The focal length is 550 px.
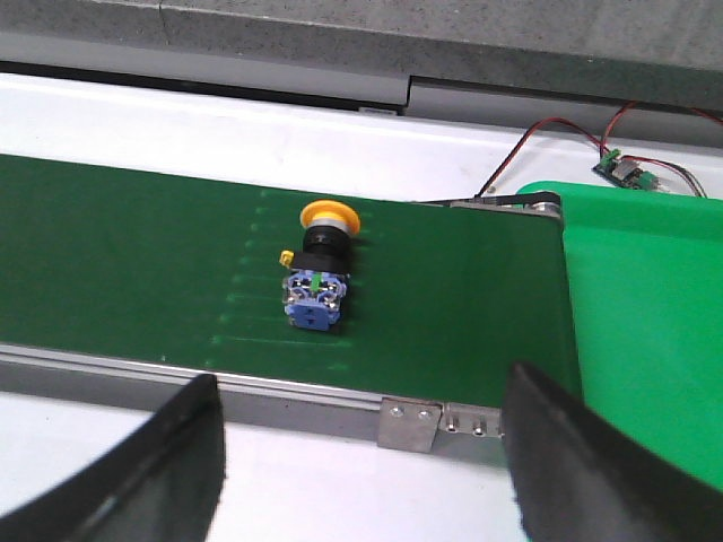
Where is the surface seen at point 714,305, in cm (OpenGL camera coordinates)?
(27.2, -3.6, -42.8)

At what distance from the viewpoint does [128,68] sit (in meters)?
0.56

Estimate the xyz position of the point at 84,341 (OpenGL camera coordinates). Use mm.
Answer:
(-154, -47, -316)

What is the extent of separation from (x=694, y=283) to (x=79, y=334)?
1.440ft

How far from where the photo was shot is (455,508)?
333 millimetres

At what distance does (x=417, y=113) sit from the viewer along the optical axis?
56.8cm

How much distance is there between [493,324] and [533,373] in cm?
23.4

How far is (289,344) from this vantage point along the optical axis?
32.2 cm

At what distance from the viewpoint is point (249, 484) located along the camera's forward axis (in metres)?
0.34

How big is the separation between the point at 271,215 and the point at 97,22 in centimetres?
28.9

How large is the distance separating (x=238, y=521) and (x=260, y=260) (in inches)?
6.11

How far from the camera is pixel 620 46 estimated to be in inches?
19.08

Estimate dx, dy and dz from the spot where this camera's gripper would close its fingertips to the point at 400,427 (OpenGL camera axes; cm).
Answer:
(2.2, -6.7, -20.9)

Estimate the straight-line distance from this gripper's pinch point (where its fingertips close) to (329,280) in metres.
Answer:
0.20

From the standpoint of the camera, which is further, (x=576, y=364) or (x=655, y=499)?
(x=576, y=364)

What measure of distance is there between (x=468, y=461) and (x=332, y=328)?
0.12 m

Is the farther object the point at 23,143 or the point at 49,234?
the point at 23,143

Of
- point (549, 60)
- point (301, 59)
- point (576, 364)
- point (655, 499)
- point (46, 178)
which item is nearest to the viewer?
point (655, 499)

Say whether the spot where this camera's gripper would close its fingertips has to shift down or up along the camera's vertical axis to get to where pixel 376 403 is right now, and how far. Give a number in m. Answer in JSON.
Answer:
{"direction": "down", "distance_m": 0.049}

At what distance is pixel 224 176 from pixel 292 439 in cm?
24.8

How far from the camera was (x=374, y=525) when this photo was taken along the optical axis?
12.83 inches

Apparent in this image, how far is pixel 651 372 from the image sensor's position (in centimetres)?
39.0

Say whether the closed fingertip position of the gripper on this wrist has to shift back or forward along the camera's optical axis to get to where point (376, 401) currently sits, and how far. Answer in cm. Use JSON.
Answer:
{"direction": "forward", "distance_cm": 19.0}

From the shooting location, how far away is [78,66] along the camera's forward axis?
0.57 m

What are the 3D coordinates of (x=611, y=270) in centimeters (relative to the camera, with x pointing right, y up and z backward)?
(20.2, -1.0, -44.6)

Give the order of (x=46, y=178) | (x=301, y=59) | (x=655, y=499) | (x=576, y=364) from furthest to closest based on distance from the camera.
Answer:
(x=301, y=59)
(x=46, y=178)
(x=576, y=364)
(x=655, y=499)

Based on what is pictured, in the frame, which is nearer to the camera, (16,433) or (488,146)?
(16,433)
